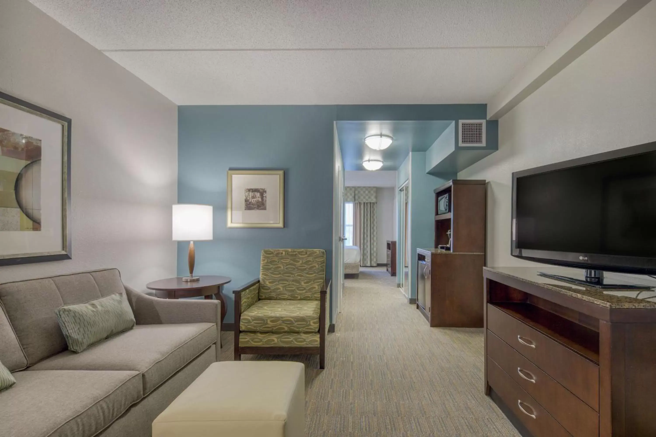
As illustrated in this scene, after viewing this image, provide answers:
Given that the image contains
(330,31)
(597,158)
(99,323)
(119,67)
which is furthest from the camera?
(119,67)

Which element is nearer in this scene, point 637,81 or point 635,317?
point 635,317

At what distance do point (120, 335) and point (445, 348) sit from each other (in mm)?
2661

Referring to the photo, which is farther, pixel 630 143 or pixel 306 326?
pixel 306 326

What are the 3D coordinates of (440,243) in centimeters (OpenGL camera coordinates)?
(159, -35, -435)

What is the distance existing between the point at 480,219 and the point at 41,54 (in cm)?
404

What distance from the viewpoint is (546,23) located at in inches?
77.9

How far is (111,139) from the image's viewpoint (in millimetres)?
2453

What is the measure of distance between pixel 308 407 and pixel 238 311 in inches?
33.6

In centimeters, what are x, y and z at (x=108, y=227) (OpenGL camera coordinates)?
(-172, -7, -241)

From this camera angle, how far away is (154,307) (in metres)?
2.22

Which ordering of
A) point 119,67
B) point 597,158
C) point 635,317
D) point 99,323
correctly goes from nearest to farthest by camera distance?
point 635,317 < point 597,158 < point 99,323 < point 119,67

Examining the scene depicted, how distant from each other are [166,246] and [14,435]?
229cm

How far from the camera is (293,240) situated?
10.8 feet

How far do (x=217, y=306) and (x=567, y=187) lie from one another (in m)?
2.35

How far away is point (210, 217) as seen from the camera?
2912mm

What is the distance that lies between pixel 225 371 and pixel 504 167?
3.08m

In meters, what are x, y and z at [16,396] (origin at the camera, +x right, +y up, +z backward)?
(-1.22, -0.70, -1.21)

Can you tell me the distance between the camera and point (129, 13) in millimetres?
1928

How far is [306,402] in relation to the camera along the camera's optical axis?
204 centimetres

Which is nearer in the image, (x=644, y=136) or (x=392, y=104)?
(x=644, y=136)

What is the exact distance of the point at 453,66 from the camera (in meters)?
2.51

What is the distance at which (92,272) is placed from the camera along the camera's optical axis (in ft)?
6.72
